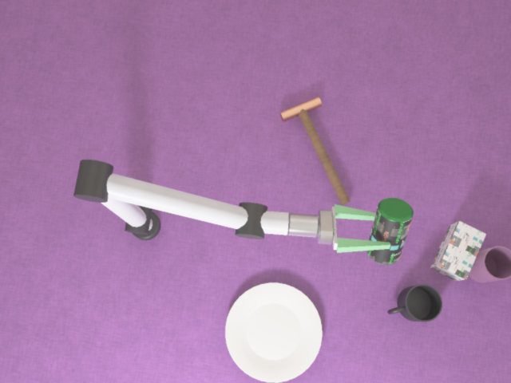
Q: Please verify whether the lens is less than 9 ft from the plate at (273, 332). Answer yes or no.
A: Yes
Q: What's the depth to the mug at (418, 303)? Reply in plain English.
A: I'd say 4.5 ft.
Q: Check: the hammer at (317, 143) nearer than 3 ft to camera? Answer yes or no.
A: No
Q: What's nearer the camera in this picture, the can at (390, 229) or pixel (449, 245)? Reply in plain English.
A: The can at (390, 229) is closest.
